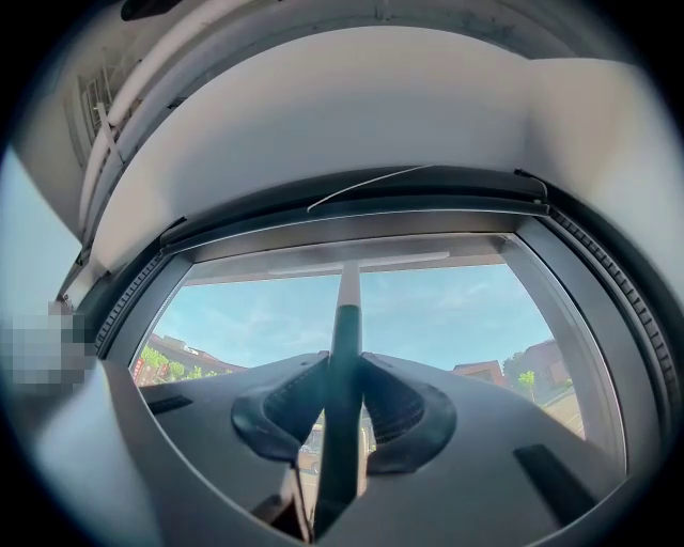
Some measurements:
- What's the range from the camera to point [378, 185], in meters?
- Somewhere near 0.184 m.
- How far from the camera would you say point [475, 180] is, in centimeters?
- The camera is 17.3 cm from point [475, 180].
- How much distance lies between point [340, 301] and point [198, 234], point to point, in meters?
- I get 0.298 m.
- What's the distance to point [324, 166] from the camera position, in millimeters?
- Close to 266 mm.
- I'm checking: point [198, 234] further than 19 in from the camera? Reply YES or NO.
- NO
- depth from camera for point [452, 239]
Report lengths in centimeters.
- It's about 27.2 cm away.
